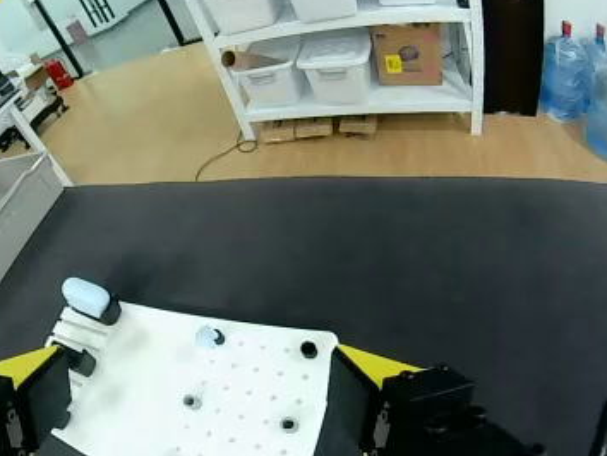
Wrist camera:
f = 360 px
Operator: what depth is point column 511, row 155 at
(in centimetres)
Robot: 141 centimetres or so.
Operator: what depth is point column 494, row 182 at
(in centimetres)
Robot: 36 centimetres or so.
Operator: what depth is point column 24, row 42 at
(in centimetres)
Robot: 320 centimetres or so.
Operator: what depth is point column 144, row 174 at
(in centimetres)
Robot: 186 centimetres or so.
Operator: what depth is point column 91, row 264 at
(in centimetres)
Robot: 39 centimetres or so.
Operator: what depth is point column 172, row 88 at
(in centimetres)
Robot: 256 centimetres or so.
